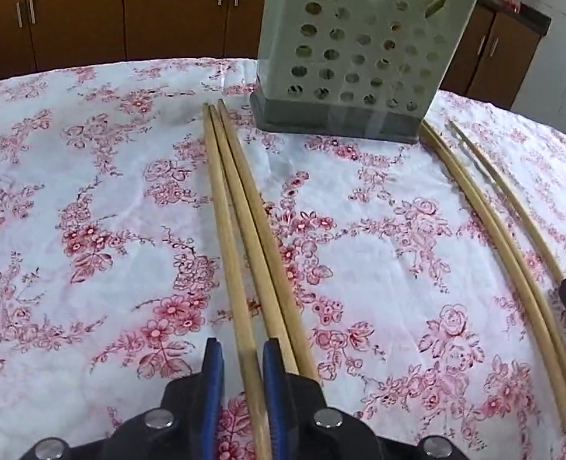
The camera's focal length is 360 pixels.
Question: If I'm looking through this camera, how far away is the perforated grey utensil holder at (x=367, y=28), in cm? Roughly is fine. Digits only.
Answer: 19

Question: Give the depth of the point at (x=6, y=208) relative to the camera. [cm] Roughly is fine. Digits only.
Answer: 15

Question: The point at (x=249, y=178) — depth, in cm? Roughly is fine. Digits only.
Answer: 19

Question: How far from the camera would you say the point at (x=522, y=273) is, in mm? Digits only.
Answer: 181

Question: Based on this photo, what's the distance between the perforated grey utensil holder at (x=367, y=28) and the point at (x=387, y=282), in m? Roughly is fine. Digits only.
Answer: 0.15

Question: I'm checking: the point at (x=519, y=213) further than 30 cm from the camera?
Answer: no

